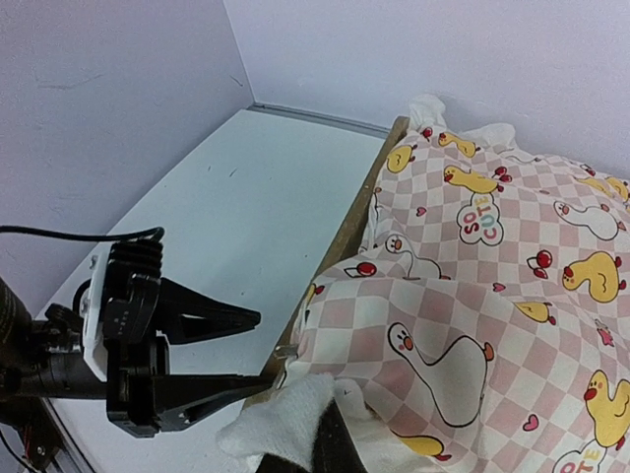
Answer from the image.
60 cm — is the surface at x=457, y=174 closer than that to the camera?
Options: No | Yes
Yes

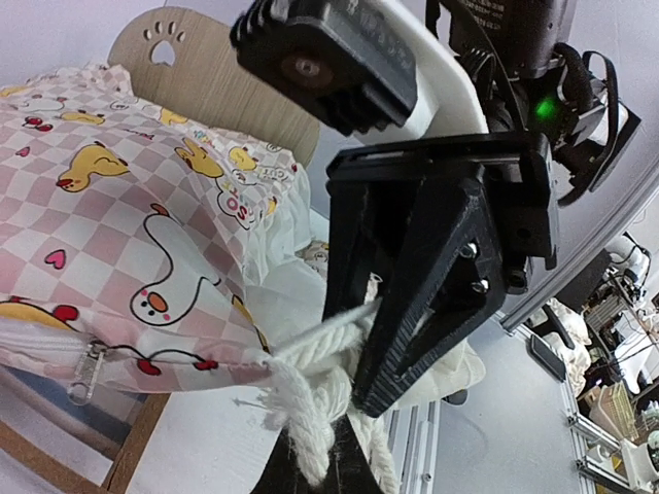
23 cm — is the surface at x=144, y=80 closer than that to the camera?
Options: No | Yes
No

